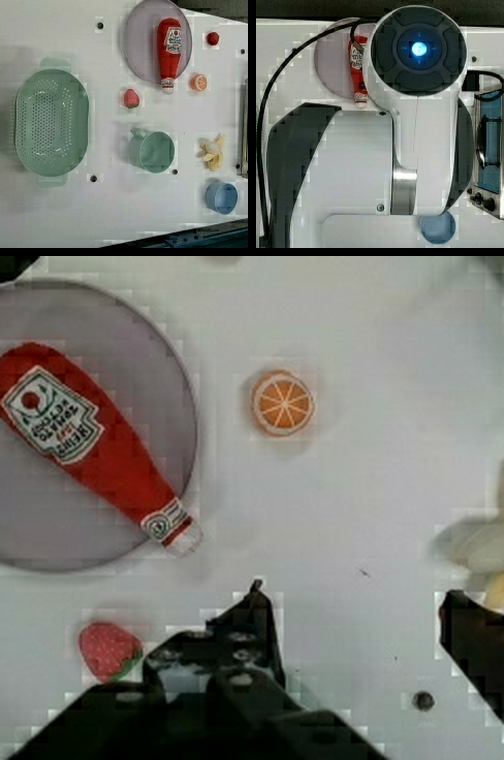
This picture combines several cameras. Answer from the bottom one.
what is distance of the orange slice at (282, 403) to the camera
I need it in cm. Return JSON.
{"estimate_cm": 54.4}

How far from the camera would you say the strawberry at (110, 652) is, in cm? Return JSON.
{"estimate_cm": 54.3}

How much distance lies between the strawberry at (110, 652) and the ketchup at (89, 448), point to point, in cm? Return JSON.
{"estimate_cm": 17.4}

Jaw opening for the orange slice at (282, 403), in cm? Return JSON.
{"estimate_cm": 5.3}

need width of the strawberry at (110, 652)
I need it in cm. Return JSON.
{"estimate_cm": 5.3}

